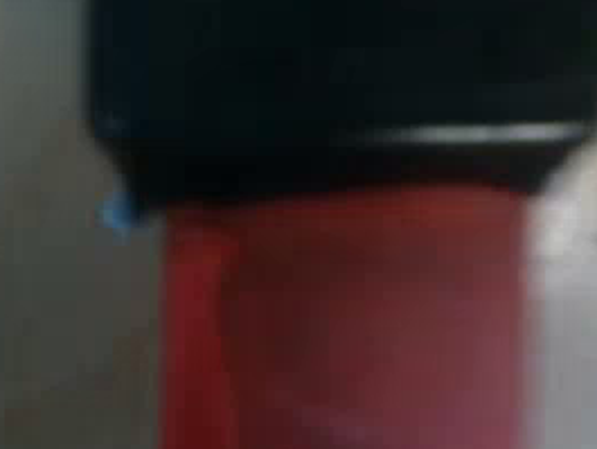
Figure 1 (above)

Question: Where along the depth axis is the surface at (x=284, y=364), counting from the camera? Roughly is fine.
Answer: Approximately 0.08 meters

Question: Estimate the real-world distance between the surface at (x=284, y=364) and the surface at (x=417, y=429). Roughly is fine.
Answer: Approximately 0.01 meters

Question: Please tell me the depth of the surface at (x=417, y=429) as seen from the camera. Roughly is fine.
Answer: Approximately 0.08 meters

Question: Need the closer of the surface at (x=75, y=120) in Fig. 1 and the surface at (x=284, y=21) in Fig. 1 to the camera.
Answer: The surface at (x=284, y=21) in Fig. 1

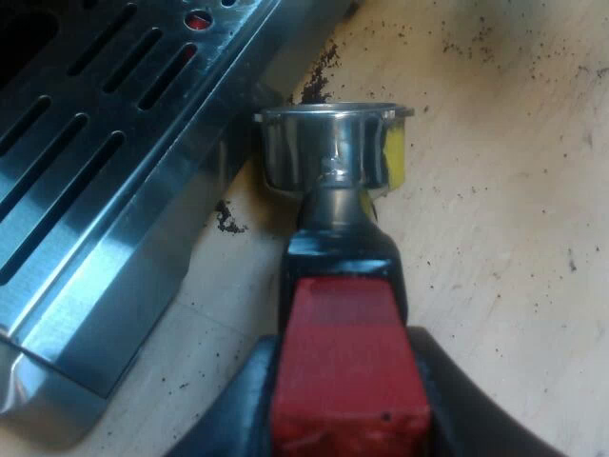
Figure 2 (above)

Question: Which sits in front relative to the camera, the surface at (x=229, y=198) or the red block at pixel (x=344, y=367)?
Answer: The red block at pixel (x=344, y=367)

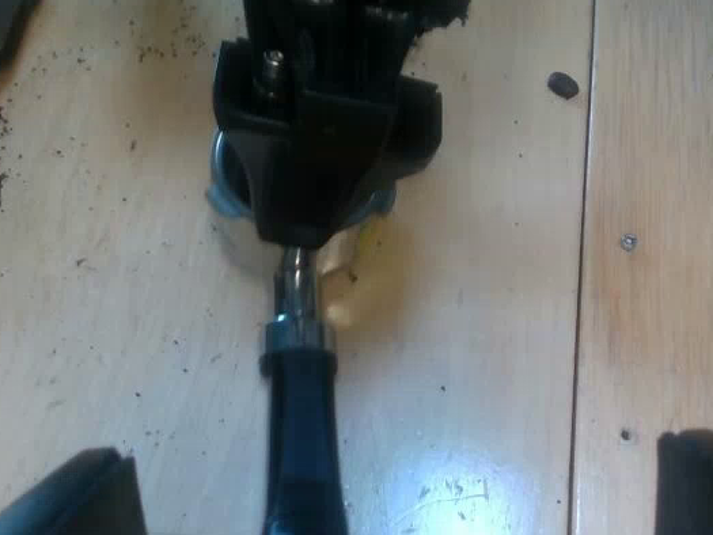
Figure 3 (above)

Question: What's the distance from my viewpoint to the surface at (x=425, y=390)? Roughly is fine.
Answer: Approximately 0.28 meters

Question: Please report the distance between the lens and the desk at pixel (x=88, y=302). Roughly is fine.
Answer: Approximately 0.30 meters

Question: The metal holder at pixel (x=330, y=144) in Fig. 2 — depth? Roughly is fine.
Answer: Approximately 0.20 meters

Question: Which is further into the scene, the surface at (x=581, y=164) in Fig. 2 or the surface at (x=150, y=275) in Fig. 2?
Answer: The surface at (x=581, y=164) in Fig. 2

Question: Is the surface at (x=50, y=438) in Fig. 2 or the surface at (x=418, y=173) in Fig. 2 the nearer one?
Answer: The surface at (x=50, y=438) in Fig. 2

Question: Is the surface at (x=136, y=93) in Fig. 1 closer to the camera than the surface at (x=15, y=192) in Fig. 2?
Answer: Yep

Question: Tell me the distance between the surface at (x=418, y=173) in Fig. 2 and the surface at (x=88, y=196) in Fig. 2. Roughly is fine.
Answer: Approximately 0.15 meters

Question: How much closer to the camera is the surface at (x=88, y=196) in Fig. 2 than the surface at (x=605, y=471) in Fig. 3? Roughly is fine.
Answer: 0.07 meters

